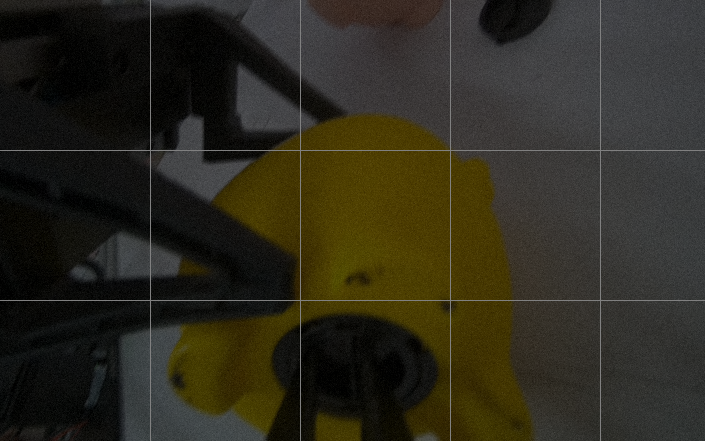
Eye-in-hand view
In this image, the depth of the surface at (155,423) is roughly 11.2 inches.
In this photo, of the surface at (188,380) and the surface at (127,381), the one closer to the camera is the surface at (188,380).
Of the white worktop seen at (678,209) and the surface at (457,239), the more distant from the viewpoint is the white worktop seen at (678,209).
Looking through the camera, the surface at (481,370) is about 3.7 inches away.
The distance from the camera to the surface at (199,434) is 9.5 inches.
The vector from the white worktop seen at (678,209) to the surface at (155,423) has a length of 13.8 inches.
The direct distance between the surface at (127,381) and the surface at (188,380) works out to 13.1 inches.
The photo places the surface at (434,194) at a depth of 3.5 inches.
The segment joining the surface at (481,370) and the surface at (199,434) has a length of 8.8 inches.
